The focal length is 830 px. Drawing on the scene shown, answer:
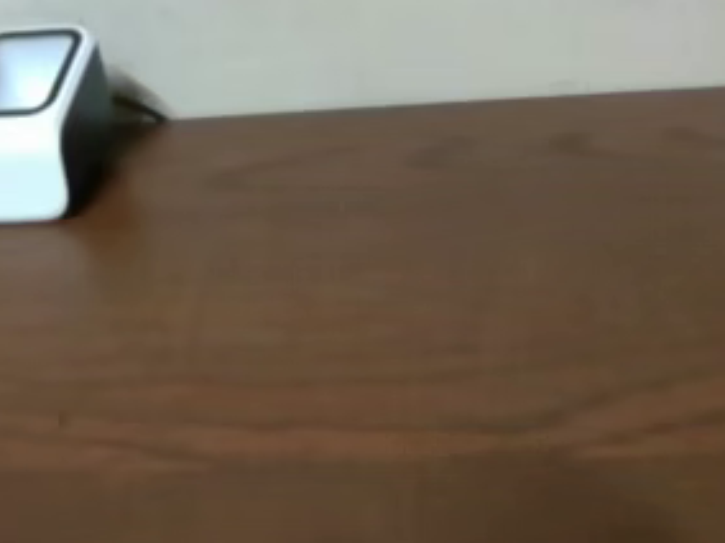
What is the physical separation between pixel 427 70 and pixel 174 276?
0.816ft

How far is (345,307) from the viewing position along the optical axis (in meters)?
0.40

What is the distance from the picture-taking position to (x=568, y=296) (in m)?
0.39

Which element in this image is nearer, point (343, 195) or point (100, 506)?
point (100, 506)

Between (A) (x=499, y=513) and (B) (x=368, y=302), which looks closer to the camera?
(A) (x=499, y=513)

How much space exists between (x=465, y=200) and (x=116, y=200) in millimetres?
218

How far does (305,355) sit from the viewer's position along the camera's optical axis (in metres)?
0.37

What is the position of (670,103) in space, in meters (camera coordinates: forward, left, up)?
(0.557, -0.211, 0.115)

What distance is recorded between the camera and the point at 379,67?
58.0cm

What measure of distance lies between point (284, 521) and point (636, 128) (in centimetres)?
35.7

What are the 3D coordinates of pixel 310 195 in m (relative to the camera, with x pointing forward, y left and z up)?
(0.499, 0.031, 0.046)

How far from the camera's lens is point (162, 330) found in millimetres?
400

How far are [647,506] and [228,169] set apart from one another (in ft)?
1.14

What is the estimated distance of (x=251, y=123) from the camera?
1.964 feet

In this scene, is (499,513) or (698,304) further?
(698,304)

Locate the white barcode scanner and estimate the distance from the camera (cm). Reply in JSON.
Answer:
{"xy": [16, 123], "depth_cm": 47.1}

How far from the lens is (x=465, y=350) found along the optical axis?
365 mm

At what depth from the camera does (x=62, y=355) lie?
393mm
